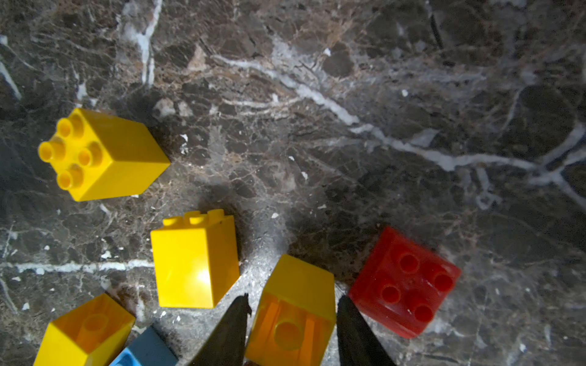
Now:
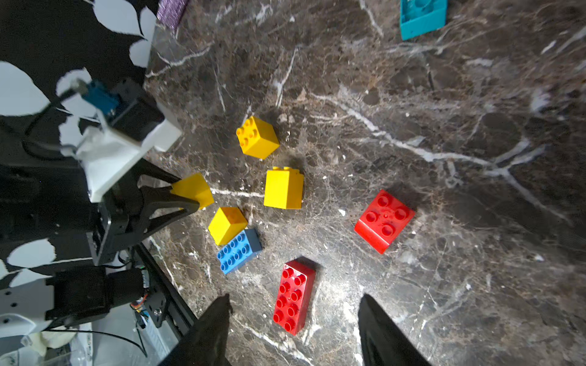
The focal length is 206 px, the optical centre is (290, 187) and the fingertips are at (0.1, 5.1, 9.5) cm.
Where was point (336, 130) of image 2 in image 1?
[281, 127]
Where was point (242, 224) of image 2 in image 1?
[122, 329]
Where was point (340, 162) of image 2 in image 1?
[300, 185]
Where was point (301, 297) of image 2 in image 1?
out of view
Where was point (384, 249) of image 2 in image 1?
[417, 334]
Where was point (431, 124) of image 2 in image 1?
[444, 108]
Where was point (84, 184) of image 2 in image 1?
out of view
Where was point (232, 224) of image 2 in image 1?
[94, 351]
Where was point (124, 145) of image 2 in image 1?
out of view
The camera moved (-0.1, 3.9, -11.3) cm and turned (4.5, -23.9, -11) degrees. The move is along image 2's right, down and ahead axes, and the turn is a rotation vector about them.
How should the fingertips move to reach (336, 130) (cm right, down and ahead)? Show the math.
Same point in image 1: (281, 127)
Lens distortion: small
Corrected for the turn = (281, 127) rotated by (-4.5, 23.9, 11) degrees = (381, 148)
Parallax in x = 381 - 336 = 45 px
Pixels from centre = 381 - 290 = 91 px
Depth = (focal length × move right - pixels from centre × move ahead) / parallax = (206 × (-0.1) - 91 × (-11.3)) / 45 = (-20.6 - (-1028.3)) / 45 = 1007.7 / 45 = 22.4 cm
Right of the camera ≈ 5.1 cm
Down from the camera ≈ -5.8 cm
From the fingertips = (right, down, depth) - fingertips = (5.1, -5.8, 22.4) - (0.1, 5.1, 9.5) = (5.0, -10.9, 12.9) cm
If I closed now, would that point be between the fingertips? no
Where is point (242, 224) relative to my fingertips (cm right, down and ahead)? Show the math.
Same point in image 1: (122, 329)
Lens distortion: small
Corrected for the turn = (122, 329) rotated by (-4.5, 23.9, 11) degrees = (210, 297)
Parallax in y = 297 - 224 = 73 px
Pixels from centre = 297 - 187 = 110 px
Depth = (focal length × move down - pixels from centre × move ahead) / parallax = (206 × 3.9 - 110 × (-11.3)) / 73 = (803.4 - (-1243)) / 73 = 2046.4 / 73 = 28.0 cm
Right of the camera ≈ -6.4 cm
Down from the camera ≈ 4.6 cm
From the fingertips = (right, down, depth) - fingertips = (-6.4, 4.6, 28.0) - (0.1, 5.1, 9.5) = (-6.5, -0.5, 18.5) cm
If I closed now, would that point be between the fingertips? no
